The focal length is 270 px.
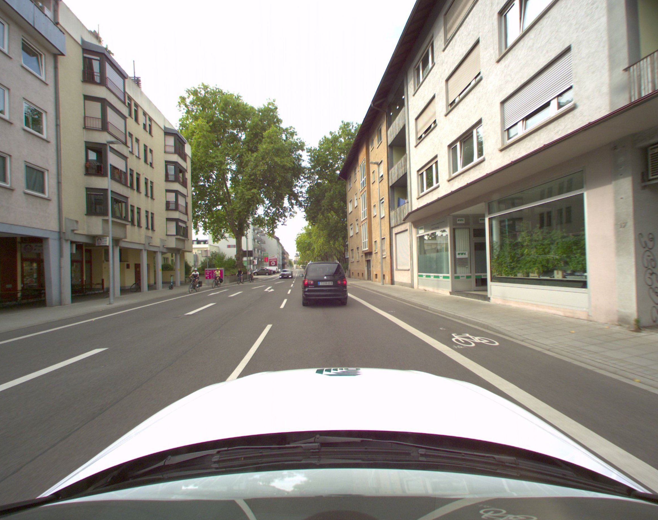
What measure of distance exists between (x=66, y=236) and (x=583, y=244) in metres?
21.2

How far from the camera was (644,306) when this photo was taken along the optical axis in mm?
5134

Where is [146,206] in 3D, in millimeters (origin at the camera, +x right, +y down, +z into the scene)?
(-14601, -4176, 22192)

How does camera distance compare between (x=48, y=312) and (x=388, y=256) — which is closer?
(x=48, y=312)

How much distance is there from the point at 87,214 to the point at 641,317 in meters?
22.9

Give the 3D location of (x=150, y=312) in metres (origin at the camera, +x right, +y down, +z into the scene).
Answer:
(-7.09, 2.07, 10.97)

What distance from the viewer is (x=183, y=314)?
32.4 feet

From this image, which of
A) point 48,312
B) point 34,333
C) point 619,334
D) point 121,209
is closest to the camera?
point 619,334

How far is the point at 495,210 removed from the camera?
29.4 ft

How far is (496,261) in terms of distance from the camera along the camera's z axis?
899 centimetres

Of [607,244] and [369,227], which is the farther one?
[369,227]

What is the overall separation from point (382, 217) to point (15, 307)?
21.6 meters

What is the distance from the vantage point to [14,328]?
29.9ft

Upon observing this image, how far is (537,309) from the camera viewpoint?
7.26 m

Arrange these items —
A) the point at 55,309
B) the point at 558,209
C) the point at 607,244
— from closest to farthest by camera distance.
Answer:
1. the point at 607,244
2. the point at 558,209
3. the point at 55,309

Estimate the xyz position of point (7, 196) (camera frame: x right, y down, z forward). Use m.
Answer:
(-13.50, -2.63, 11.81)

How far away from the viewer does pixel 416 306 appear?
32.5 ft

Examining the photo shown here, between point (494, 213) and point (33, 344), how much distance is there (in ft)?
42.8

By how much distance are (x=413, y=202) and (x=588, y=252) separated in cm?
974

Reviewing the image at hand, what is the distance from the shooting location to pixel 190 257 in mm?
58565

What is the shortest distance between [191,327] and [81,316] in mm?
7151

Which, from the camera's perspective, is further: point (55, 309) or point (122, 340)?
point (55, 309)

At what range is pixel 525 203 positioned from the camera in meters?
7.68
